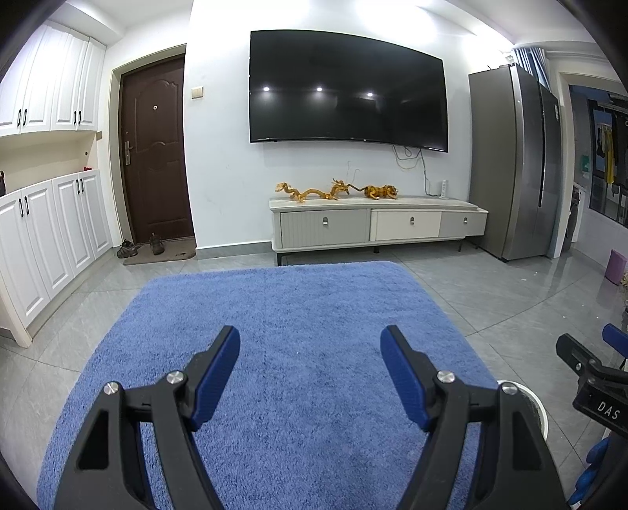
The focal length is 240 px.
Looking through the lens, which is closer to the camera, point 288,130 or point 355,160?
point 288,130

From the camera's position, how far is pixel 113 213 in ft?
5.649

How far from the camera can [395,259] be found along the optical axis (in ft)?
5.453

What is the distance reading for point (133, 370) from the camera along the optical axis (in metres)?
0.243

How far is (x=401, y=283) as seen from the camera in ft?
1.449

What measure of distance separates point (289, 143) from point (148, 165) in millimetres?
1474

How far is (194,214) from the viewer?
1587 mm

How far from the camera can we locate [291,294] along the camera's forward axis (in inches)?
16.65

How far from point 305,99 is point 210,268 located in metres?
1.335

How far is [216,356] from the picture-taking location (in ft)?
0.262

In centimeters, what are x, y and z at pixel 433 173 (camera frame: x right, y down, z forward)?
(105.6, -77.7, 175.5)

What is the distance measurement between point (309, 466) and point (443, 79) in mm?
2352

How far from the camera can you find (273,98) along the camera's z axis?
127.6 centimetres

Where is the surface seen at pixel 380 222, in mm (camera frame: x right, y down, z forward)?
(476, -282, 1555)

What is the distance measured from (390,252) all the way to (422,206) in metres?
0.435

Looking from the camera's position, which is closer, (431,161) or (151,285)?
(151,285)

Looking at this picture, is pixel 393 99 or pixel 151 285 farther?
pixel 393 99

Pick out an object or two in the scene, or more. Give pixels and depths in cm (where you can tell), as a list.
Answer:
- low white-and-grey cabinet (377,223): 155.7 cm
- large dark television (347,88): 131.7 cm
- steel-grey refrigerator (513,165)
- brown door (155,153): 177.8 cm
